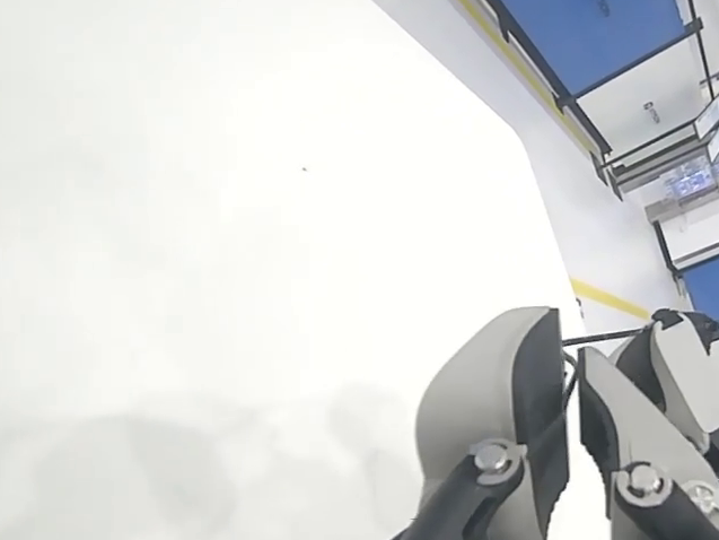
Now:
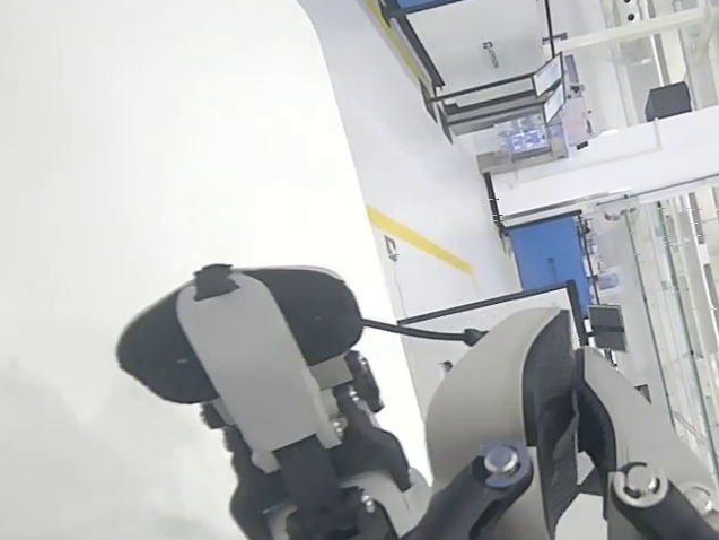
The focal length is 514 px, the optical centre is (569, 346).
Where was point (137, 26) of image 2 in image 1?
[415, 182]
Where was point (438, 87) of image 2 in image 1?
[606, 154]
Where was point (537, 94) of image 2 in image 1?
[700, 137]
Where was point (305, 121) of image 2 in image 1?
[523, 221]
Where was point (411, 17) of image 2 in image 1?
[580, 100]
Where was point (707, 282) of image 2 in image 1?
out of view
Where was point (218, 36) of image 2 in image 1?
[462, 172]
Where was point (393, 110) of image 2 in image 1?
[571, 183]
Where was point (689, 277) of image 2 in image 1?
out of view
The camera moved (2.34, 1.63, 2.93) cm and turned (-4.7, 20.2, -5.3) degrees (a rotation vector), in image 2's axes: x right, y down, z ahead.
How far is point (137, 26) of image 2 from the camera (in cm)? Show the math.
In image 1: (415, 182)
Lens distortion: too large to triangulate
Depth by eye ≈ 32.0 cm
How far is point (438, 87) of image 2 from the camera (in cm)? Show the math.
In image 1: (606, 154)
Lens distortion: small
Without the rotation = (606, 154) rotated by (4.7, -20.2, 5.3) degrees = (440, 93)
Shift in y = 93 - 87 = 6 px, too small to triangulate
Depth by eye ≈ 324.8 cm
